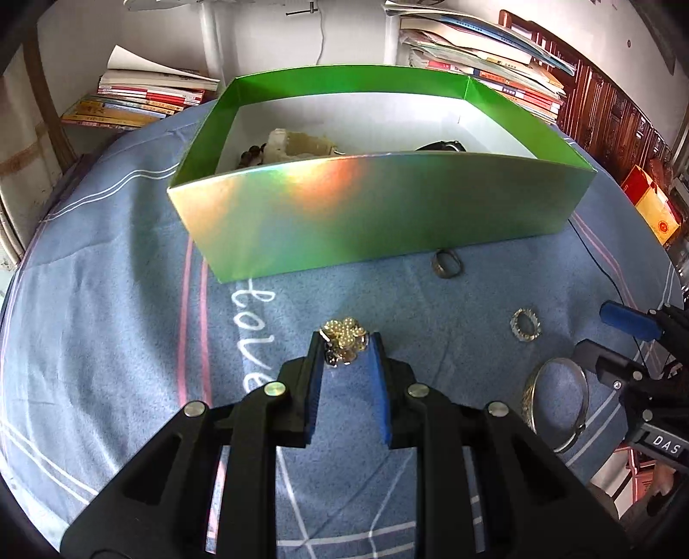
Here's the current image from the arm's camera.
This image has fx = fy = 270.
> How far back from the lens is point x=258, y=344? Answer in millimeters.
Approximately 130 mm
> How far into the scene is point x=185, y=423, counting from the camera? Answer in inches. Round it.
Approximately 2 in
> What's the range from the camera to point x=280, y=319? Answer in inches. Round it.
Approximately 5 in
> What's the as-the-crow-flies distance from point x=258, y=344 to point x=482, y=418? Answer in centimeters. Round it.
Approximately 11 cm
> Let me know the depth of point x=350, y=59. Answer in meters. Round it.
Approximately 0.44 m
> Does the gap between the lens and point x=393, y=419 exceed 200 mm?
No
